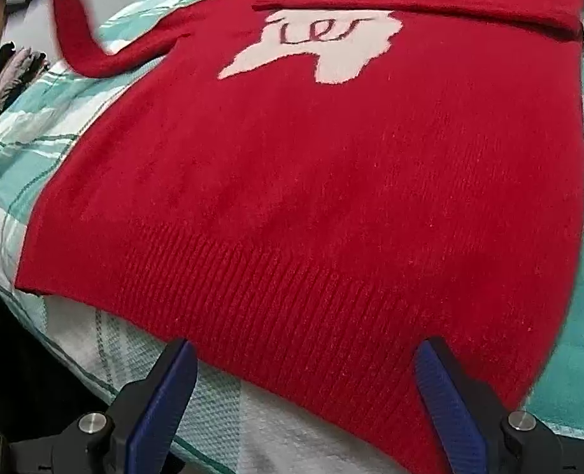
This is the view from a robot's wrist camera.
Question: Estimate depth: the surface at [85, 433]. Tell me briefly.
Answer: 68 mm from the camera.

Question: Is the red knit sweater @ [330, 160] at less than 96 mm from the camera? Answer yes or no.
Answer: no

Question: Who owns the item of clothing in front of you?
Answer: I can't tell from the photo who owns it.

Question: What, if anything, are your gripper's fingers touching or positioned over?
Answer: The ribbed edge of red knit fabric

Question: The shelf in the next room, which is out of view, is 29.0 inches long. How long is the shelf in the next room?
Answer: The shelf in the next room is 29.0 inches long.

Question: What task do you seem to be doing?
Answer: Folding or laying out a garment

